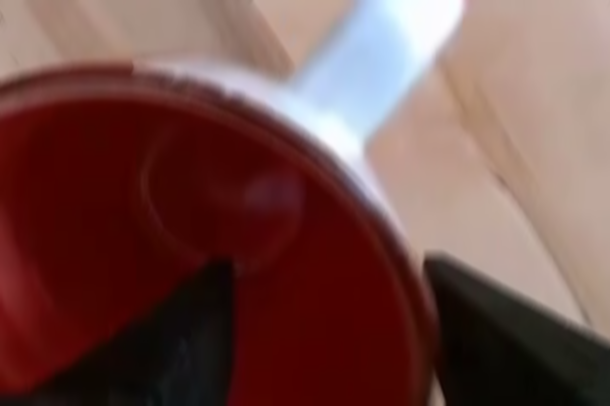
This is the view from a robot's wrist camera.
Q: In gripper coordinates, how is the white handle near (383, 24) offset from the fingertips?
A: 0.2 inches right, 1.9 inches up, 0.3 inches back
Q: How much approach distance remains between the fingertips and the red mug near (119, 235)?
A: 1.3 inches
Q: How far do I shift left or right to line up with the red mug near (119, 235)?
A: 2.1 inches left
